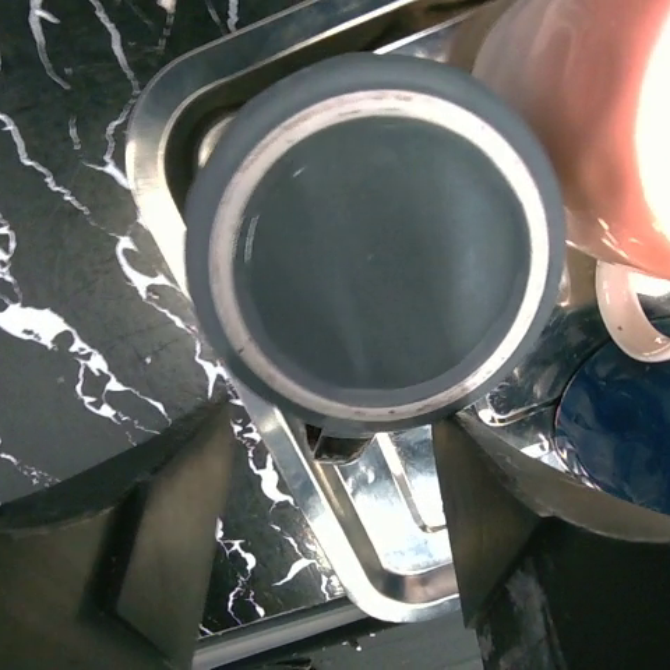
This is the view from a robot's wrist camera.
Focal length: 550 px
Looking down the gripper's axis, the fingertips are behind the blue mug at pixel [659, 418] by 0.018 metres.
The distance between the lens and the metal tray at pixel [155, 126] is 0.170 metres.
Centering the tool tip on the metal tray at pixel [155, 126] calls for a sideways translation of 0.057 metres left.
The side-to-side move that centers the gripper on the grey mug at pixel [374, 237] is 0.009 metres right.
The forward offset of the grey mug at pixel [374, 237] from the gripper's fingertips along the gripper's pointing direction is 0.005 metres.
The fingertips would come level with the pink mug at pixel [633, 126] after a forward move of 0.019 metres.
